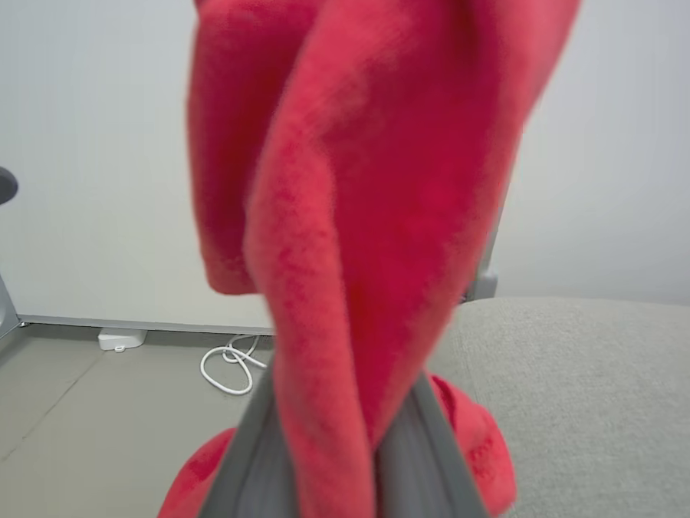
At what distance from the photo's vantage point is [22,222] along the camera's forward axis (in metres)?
0.720

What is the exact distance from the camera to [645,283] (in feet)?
2.382

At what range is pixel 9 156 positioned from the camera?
2.159 feet

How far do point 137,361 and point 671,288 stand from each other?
3.690 feet

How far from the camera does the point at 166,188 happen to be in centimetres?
67.6

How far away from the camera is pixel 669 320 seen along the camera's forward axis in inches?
15.62

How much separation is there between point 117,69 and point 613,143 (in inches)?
32.14

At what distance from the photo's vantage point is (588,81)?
567 mm

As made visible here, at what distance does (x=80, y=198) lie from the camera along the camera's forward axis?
2.268ft

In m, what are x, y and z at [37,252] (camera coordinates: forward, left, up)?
(0.749, 0.624, 0.012)

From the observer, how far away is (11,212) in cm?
70.7

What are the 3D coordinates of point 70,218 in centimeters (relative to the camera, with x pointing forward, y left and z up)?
(71.1, 52.8, 7.8)

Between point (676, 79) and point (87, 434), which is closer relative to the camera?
point (676, 79)

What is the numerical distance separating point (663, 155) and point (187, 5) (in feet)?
2.607

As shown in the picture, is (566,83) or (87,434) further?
(87,434)

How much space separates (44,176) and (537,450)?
854 millimetres

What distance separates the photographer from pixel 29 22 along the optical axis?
22.07 inches

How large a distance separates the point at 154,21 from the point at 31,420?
2.376ft

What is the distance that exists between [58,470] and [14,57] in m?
0.673

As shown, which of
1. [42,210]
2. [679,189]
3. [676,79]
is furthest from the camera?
[42,210]

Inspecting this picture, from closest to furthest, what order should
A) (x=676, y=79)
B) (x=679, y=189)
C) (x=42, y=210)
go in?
(x=676, y=79)
(x=679, y=189)
(x=42, y=210)

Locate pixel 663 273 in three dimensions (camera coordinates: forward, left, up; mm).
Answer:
(713, -626, -29)

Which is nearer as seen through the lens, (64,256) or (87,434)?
(87,434)
